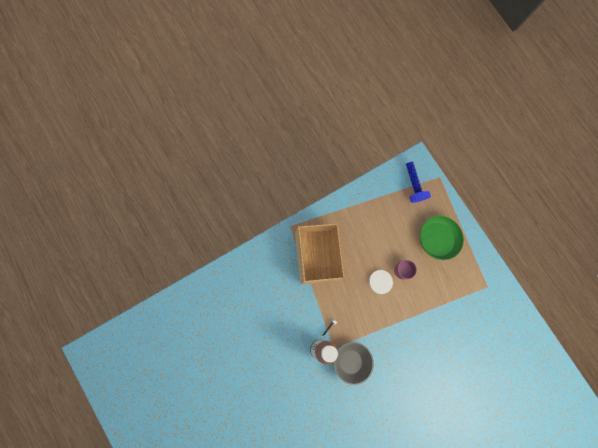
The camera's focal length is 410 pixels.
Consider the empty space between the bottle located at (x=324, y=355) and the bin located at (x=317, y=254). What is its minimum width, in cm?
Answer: 12.1
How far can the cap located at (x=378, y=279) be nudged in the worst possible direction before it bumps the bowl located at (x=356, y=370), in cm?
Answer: 11.9
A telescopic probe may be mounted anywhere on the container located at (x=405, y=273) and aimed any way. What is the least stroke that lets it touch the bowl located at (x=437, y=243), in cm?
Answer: 4.3
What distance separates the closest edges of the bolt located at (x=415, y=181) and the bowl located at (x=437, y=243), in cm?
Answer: 4.7
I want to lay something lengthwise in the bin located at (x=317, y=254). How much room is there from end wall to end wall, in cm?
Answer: 11.4
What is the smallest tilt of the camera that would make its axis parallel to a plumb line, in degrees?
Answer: 15
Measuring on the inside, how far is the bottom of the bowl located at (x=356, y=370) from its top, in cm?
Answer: 2.6
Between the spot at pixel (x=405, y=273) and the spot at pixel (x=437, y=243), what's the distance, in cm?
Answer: 11.1
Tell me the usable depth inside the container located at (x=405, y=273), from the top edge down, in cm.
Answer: 2.4
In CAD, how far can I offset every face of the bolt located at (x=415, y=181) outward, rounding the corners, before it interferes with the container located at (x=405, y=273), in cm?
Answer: 14.1
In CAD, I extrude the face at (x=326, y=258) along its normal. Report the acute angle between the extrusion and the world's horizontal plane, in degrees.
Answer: 90
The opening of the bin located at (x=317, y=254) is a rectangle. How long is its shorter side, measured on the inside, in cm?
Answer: 8.1
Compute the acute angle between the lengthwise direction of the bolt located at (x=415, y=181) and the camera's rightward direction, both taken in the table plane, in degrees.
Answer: 76
